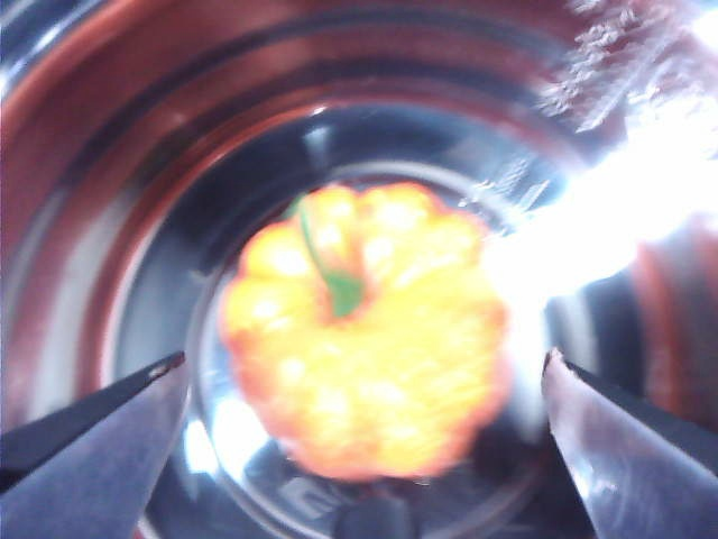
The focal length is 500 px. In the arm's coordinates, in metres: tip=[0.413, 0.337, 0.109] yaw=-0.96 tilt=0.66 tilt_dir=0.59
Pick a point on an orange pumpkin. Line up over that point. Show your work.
Orange pumpkin: at (365, 330)
Spot straight below the gripper: (367, 365)
Offset right in the image ≈ -0.001 m
Offset up in the image ≈ 0.007 m
Image right, in the arm's axes = (cos(yaw), sin(yaw)) = (cos(-0.96), sin(-0.96)) = (0.574, -0.819)
Image up, in the arm's axes = (-sin(yaw), cos(yaw)) = (0.819, 0.574)
Move = offset right * image right + offset up * image up = -0.001 * (0.574, -0.819) + 0.007 * (0.819, 0.574) = (0.005, 0.005) m
Goal = tip + move = (0.413, 0.337) + (0.005, 0.005) = (0.418, 0.342) m
Length of the move = sqrt(0.005^2 + 0.005^2) = 0.007 m
Lined up before moving (within 0.02 m)? 0.007 < 0.02, so yes
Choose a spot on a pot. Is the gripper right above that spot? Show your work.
Pot: at (101, 224)
Spot straight below the gripper: (367, 365)
Offset right in the image ≈ -0.087 m
Offset up in the image ≈ 0.046 m
Image right, in the arm's axes = (cos(yaw), sin(yaw)) = (cos(-0.96), sin(-0.96)) = (0.574, -0.819)
Image up, in the arm's axes = (-sin(yaw), cos(yaw)) = (0.819, 0.574)
Move = offset right * image right + offset up * image up = -0.087 * (0.574, -0.819) + 0.046 * (0.819, 0.574) = (-0.012, 0.098) m
Goal = tip + move = (0.413, 0.337) + (-0.012, 0.098) = (0.401, 0.435) m
Length of the move = sqrt((-0.012)^2 + 0.098^2) = 0.099 m
Lined up (within 0.02 m)? 0.099 >= 0.02, so no
